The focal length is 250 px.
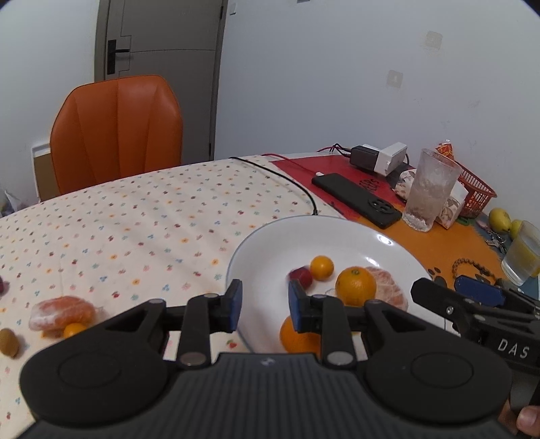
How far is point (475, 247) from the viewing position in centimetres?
35.6

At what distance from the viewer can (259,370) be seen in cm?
5.5

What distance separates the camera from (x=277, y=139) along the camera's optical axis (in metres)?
1.242

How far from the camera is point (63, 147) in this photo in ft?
1.904

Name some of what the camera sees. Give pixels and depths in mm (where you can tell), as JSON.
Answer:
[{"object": "orange chair", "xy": [118, 132], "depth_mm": 725}, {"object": "black cable", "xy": [296, 183]}, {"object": "frosted glass", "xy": [430, 189]}, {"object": "small kumquat", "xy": [321, 267], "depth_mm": 242}, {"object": "white plate", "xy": [267, 243], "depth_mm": 251}, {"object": "peeled citrus", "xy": [62, 312], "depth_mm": 144}]

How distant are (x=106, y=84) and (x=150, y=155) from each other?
334 millimetres

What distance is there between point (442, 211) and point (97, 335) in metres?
0.505

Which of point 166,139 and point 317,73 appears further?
point 317,73

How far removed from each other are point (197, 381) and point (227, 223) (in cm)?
27.5

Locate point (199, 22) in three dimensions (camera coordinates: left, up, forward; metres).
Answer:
(0.462, 1.393, 1.253)

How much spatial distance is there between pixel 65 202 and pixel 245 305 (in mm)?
348

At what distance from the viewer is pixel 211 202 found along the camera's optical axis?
13.91 inches

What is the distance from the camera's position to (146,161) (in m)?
0.792

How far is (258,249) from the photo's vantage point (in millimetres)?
240

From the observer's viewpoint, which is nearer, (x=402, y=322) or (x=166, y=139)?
(x=402, y=322)

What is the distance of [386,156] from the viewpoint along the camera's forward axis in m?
0.477

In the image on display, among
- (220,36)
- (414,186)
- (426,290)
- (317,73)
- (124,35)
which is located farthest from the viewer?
(220,36)

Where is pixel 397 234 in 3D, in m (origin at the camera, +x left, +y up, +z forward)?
(-0.203, -0.015, 0.354)
